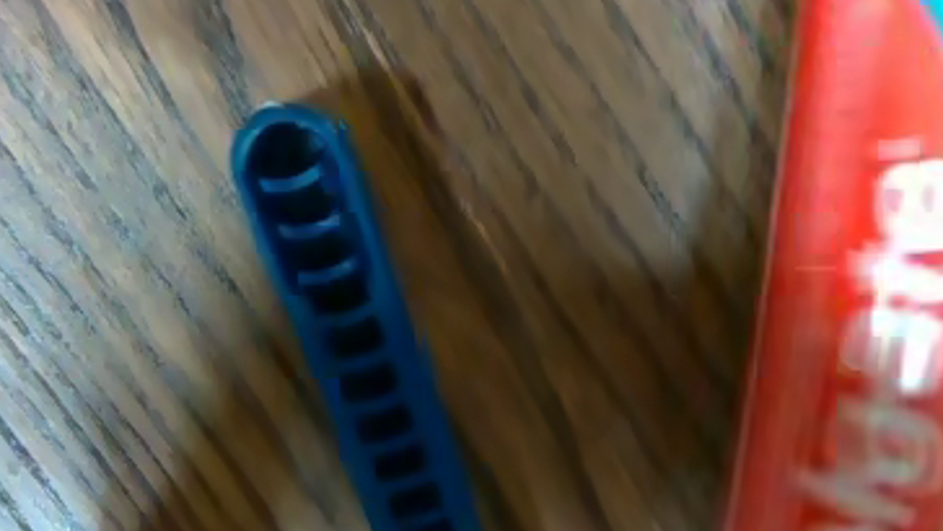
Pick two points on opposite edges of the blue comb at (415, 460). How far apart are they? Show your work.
Actual span: about 1.1 cm
Endpoints: (353, 482), (456, 446)
Span in the image = sqrt((456 - 353)^2 + (482 - 446)^2) = 109 px
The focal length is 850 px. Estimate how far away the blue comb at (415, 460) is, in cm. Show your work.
Distance = focal length * actual span / span in the image = 850 * 1.1 / 109 = 8.6 cm
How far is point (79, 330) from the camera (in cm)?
8.5
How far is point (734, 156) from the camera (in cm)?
8.6
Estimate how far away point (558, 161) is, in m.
0.084
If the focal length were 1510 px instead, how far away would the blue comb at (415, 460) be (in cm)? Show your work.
Distance = focal length * actual span / span in the image = 1510 * 1.1 / 109 = 15.2 cm
